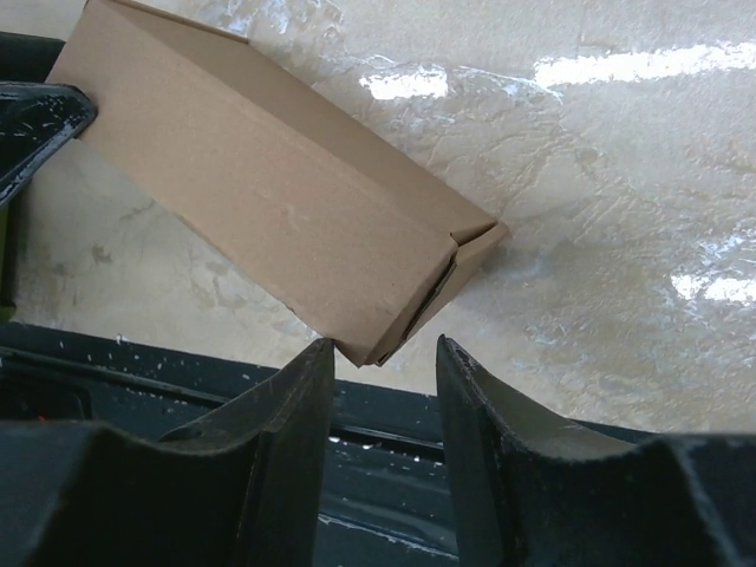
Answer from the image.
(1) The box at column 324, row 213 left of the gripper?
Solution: yes
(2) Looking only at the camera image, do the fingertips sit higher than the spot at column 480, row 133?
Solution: no
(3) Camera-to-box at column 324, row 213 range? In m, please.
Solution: 0.151
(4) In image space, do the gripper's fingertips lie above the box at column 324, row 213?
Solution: no
